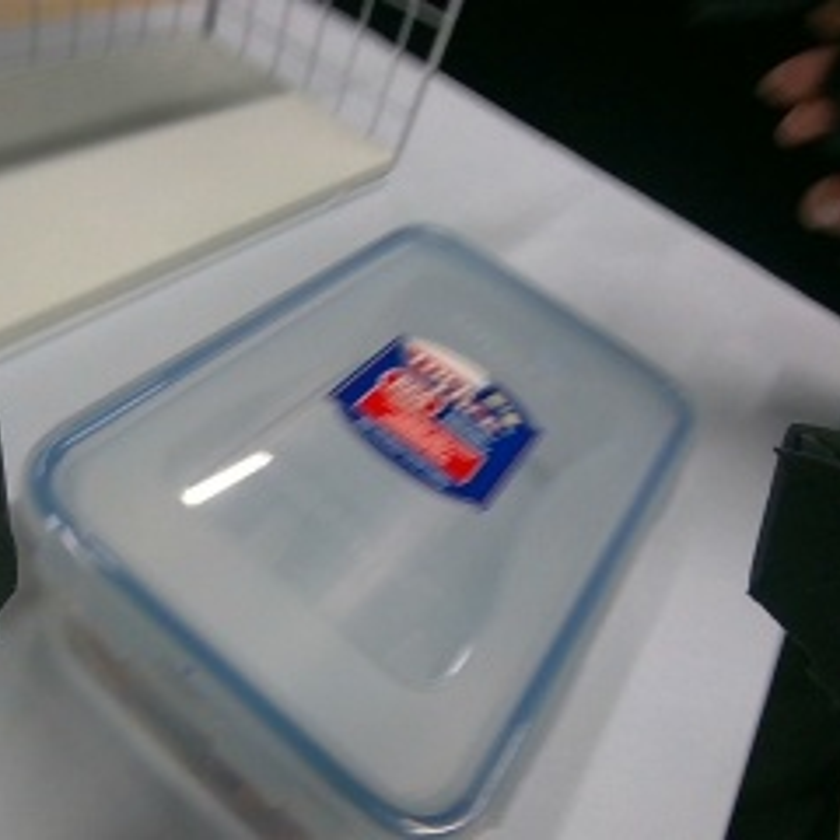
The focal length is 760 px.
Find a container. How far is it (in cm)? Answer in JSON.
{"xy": [341, 512], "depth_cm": 18.4}
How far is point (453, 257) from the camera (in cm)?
27.5
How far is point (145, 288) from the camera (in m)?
0.32
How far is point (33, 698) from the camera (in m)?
0.20
